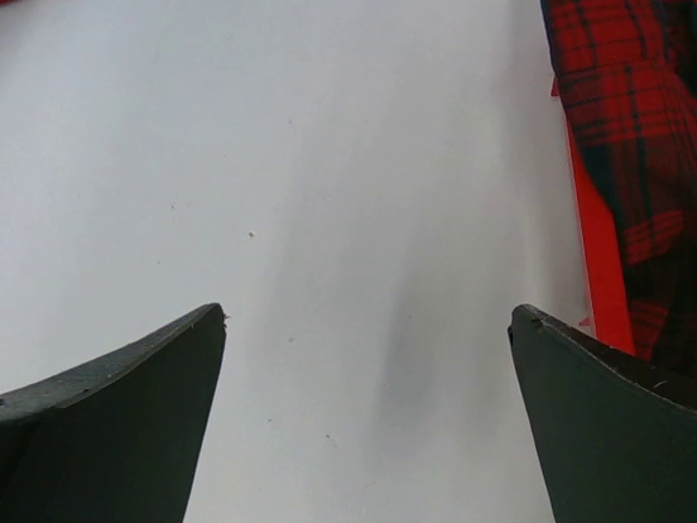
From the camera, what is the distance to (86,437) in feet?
0.262

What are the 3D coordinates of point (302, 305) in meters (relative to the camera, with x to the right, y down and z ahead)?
(-0.031, 0.029, 0.333)

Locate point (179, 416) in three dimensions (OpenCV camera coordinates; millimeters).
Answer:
(-40, 36, 117)

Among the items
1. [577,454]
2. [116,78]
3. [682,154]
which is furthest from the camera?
[116,78]

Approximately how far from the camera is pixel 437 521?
0.281 metres

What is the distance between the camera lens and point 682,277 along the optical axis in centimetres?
22.4

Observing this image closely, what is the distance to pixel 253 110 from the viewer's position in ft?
1.252

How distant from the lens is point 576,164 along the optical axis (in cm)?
22.8

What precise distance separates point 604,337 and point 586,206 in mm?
60

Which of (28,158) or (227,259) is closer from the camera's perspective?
(227,259)

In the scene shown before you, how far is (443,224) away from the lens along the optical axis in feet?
1.058

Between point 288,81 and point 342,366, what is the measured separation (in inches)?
8.61

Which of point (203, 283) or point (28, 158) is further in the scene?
point (28, 158)

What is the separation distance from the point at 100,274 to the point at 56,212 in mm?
74

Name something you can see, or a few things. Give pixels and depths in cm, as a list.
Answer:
- plaid skirt [653,181]: 20.6 cm

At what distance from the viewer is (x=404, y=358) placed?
1.011 ft

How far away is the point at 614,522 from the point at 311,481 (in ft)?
0.805

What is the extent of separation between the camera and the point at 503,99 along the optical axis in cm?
33.4
